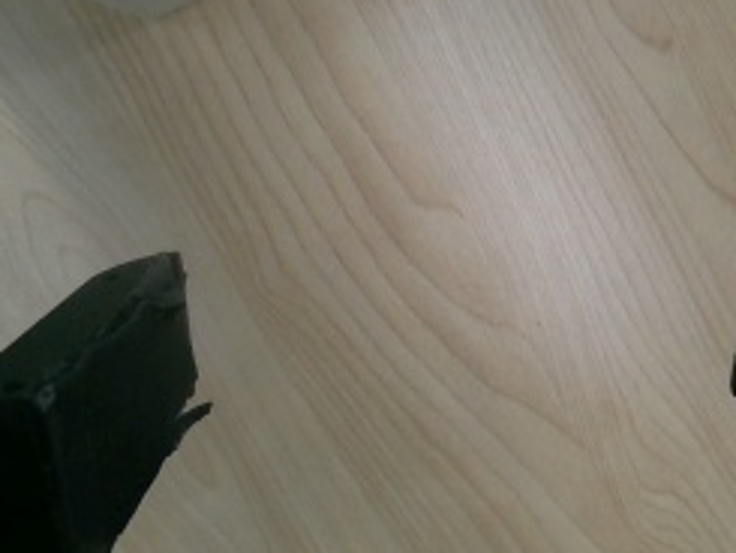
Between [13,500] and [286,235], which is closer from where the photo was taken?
[13,500]

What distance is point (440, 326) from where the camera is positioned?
24.5 centimetres

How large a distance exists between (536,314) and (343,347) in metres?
0.07

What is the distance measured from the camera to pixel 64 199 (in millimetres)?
229

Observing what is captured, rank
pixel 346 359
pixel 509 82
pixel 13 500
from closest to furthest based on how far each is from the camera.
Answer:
1. pixel 13 500
2. pixel 509 82
3. pixel 346 359

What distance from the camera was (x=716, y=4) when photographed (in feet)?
0.73

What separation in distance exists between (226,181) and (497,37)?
0.11 m

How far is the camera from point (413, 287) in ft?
0.79

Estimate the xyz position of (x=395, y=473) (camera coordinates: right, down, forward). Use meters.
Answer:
(0.011, 0.077, 0.259)

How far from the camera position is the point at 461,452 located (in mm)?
258

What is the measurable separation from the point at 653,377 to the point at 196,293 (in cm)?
17.9

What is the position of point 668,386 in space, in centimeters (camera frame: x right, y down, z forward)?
(12.1, 4.4, 25.6)

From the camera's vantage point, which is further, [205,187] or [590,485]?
[590,485]

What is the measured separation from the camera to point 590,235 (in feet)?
0.79

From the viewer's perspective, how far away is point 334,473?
0.844 ft

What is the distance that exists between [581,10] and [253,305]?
6.17 inches

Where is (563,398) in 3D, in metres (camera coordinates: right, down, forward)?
(0.077, 0.048, 0.255)

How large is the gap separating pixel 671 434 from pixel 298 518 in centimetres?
15.3

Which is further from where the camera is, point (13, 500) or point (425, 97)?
point (425, 97)

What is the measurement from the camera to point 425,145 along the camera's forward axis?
0.754ft

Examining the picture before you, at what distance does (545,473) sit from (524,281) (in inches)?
3.18

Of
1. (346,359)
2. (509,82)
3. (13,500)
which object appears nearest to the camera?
(13,500)

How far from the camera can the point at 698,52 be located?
0.741ft
